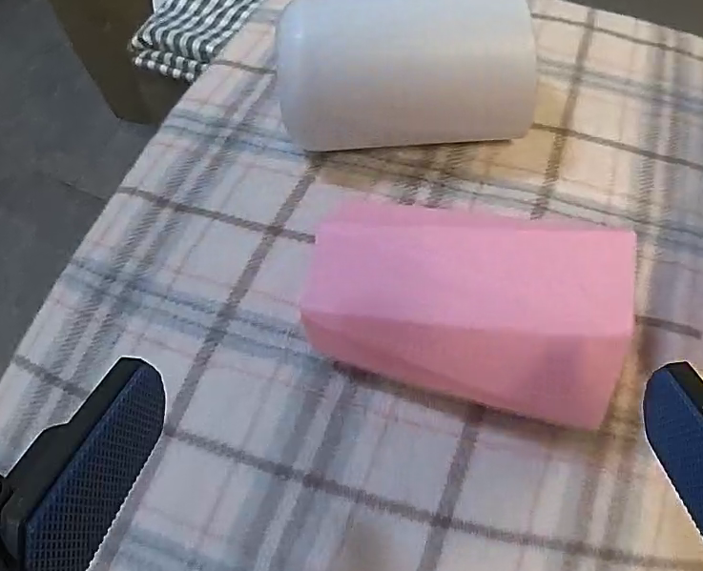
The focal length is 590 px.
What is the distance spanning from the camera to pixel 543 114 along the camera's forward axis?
0.267 meters

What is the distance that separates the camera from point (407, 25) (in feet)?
0.682

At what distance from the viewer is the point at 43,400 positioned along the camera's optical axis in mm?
209

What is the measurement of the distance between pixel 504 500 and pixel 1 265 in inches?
37.68

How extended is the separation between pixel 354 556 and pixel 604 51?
0.927 feet

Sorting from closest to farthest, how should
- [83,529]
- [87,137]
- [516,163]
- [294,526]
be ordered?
[83,529], [294,526], [516,163], [87,137]

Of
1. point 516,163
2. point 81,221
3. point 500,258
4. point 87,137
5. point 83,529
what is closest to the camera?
point 83,529

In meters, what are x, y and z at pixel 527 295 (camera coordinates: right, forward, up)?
(0.048, 0.157, -0.003)

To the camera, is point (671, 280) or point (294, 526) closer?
point (294, 526)

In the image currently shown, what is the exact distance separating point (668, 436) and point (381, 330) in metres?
0.092

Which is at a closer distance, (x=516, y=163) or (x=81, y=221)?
(x=516, y=163)

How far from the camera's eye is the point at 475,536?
17.8 cm

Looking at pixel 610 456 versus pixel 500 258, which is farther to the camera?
pixel 610 456

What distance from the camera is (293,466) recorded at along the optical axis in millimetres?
194

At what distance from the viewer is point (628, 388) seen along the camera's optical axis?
0.650 ft

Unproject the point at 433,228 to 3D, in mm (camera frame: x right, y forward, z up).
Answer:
(24, 174, 17)

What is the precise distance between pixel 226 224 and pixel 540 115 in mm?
157

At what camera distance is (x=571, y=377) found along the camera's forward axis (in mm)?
154

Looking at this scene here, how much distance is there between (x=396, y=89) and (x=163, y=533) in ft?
0.606

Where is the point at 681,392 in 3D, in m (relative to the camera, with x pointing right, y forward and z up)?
(0.058, 0.092, -0.021)

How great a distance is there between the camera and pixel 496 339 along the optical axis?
6.23 inches

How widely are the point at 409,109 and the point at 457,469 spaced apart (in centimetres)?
13.7

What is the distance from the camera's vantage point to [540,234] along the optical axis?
0.541 ft
